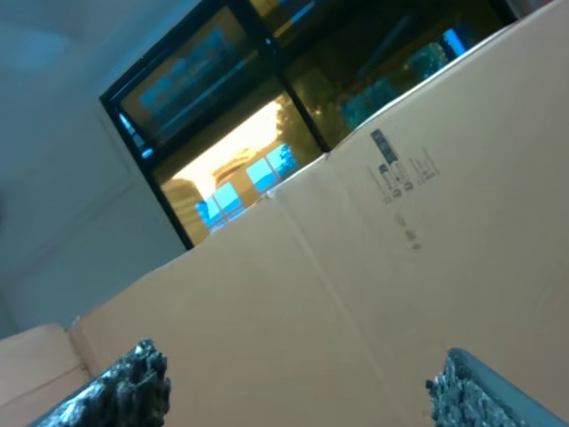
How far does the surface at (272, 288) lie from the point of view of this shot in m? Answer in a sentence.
The surface at (272, 288) has a depth from the camera of 0.91m.
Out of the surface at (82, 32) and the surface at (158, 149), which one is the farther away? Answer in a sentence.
Of the two, the surface at (82, 32) and the surface at (158, 149), the farther is the surface at (158, 149).
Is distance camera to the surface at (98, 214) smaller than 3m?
no
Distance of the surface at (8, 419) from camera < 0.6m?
no
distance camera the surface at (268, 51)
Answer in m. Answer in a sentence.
The estimated depth of the surface at (268, 51) from the camera is 2.99m.
